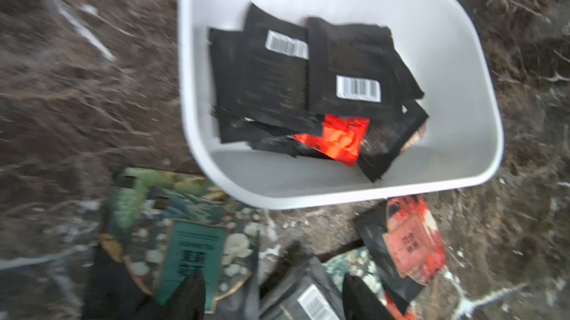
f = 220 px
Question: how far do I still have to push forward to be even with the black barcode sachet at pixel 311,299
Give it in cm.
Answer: 4.3 cm.

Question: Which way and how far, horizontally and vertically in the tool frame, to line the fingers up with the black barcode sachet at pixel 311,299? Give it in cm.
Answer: Go 2.5 cm to the right and 7.6 cm down.

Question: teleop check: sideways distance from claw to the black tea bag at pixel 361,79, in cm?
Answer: 6.4 cm to the right or so.

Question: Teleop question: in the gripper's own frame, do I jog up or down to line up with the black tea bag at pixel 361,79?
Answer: To aim directly at the black tea bag at pixel 361,79, the end effector must shift, in its own frame, up.

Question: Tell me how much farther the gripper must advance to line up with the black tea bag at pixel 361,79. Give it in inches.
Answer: About 4.6 in along the axis.

